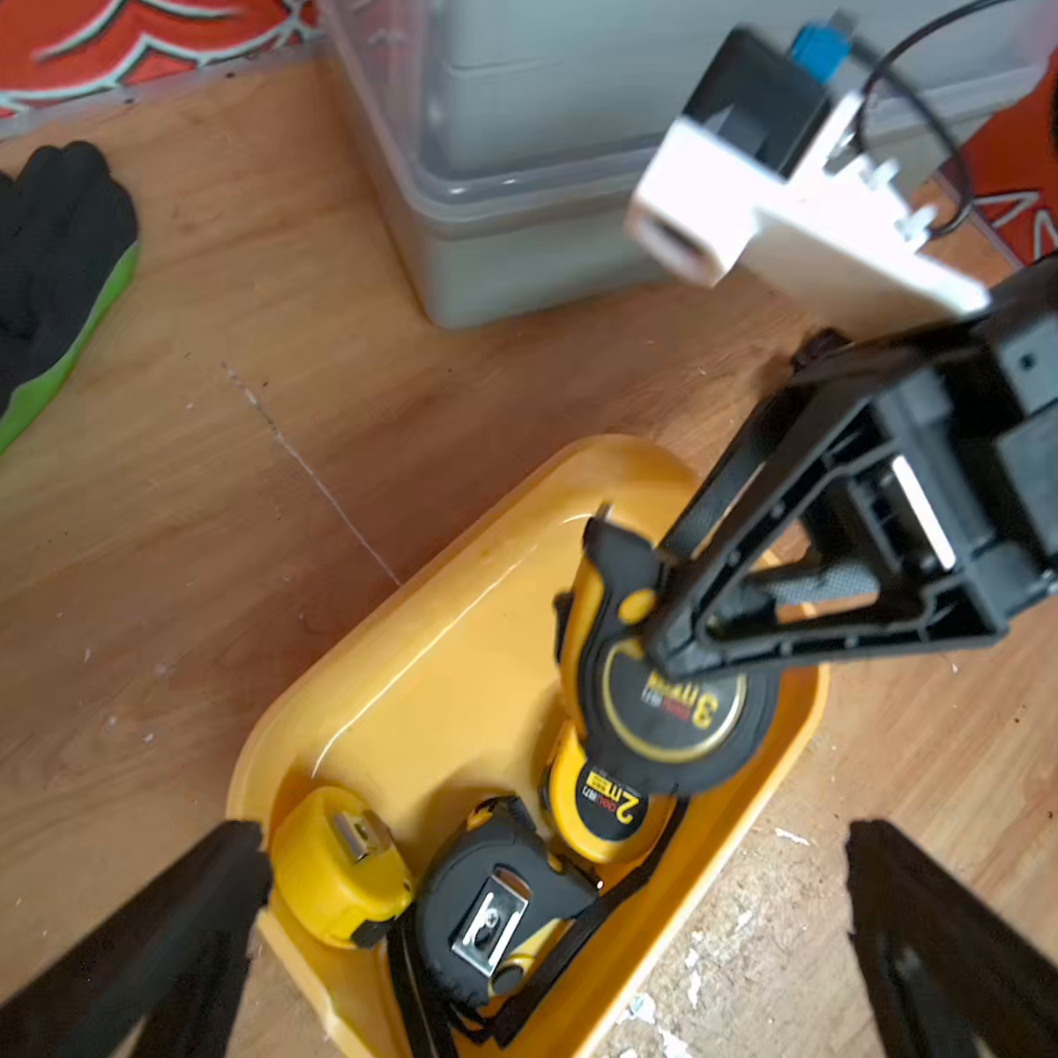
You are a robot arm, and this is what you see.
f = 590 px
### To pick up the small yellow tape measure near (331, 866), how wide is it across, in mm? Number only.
53

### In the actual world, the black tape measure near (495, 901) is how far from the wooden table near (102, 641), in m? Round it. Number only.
0.21

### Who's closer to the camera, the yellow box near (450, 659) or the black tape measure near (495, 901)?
black tape measure

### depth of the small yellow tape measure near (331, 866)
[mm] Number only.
216

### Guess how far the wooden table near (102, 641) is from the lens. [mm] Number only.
278

